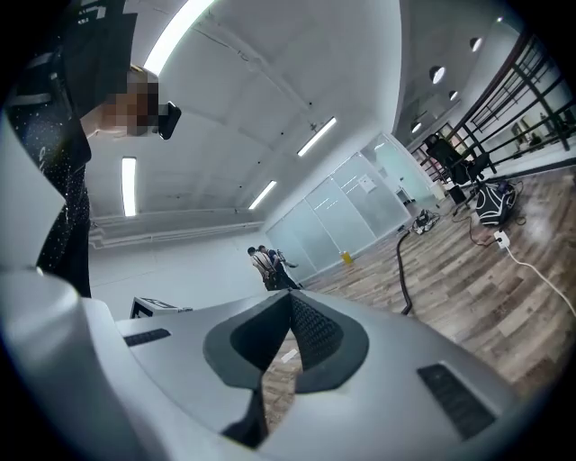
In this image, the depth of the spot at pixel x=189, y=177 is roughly 118.3 in.
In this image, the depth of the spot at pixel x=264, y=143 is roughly 136.4 in.
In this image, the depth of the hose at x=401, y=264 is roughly 61.0 in.
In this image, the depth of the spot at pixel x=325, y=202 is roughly 171.1 in.
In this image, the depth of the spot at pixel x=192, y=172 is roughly 115.5 in.
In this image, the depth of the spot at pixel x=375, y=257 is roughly 100.3 in.
